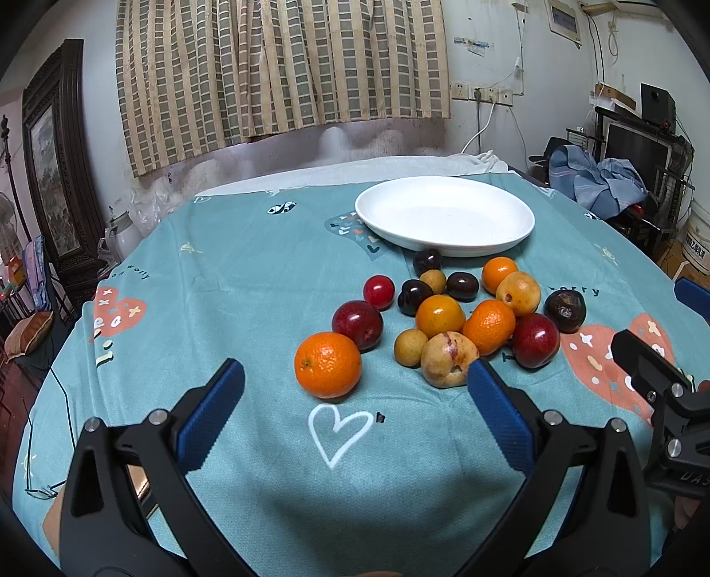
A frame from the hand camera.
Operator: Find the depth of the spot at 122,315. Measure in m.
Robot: 0.25 m
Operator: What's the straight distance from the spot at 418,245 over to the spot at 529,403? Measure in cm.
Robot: 23 cm
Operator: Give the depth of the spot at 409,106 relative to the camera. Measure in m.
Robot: 0.86 m
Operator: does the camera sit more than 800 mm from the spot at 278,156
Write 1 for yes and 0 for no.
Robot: 1
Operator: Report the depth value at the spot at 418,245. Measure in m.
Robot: 0.28 m
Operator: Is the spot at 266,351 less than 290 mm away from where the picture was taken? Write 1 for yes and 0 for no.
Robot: 1
